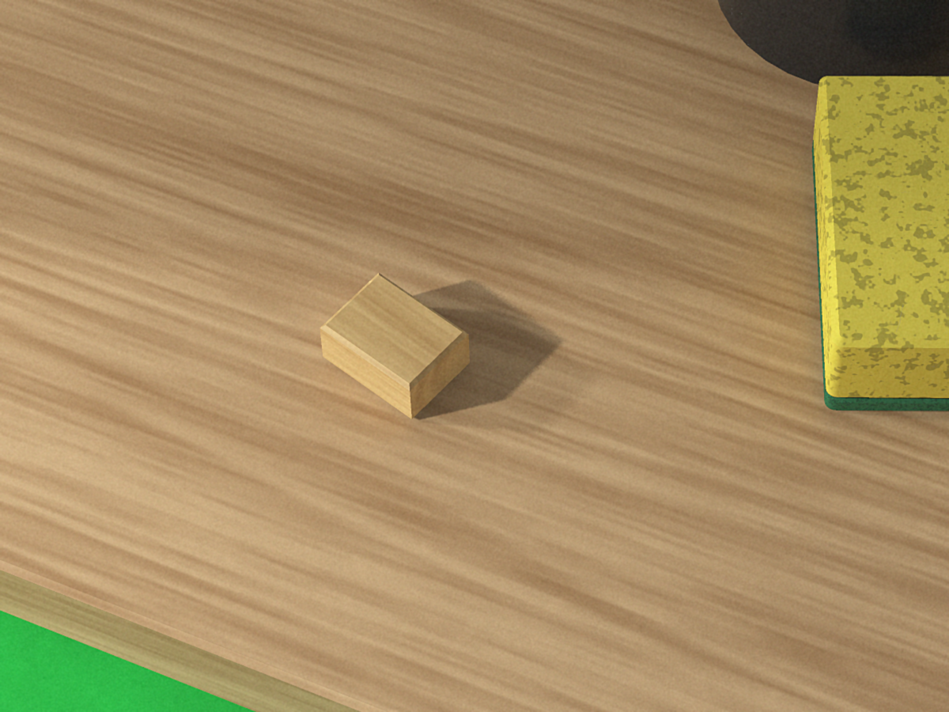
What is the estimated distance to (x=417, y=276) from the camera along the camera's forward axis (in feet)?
3.15

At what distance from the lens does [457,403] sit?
93.5 centimetres

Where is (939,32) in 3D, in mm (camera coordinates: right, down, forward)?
(145, -101, 981)

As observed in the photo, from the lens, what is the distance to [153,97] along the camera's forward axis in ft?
3.30

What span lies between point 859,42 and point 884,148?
53 millimetres

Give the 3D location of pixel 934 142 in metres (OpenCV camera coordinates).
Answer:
(0.138, -0.064, 0.942)

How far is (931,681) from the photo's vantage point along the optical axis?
34.54 inches

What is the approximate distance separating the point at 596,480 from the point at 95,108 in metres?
0.21

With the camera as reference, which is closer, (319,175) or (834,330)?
(834,330)

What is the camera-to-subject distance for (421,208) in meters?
0.98

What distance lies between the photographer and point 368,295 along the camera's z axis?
936 millimetres

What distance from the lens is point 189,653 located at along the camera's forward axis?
0.90 metres

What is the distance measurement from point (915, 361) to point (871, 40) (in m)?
0.12

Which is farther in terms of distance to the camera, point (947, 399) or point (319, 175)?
point (319, 175)

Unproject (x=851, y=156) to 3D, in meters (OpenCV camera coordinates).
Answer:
(0.113, -0.060, 0.940)

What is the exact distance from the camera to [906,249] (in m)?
0.92

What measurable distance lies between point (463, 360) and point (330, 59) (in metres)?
0.13

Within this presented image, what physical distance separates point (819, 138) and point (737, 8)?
71 mm

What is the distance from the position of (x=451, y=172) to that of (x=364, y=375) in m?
0.09

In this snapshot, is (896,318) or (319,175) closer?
(896,318)

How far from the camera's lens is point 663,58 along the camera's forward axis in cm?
100.9
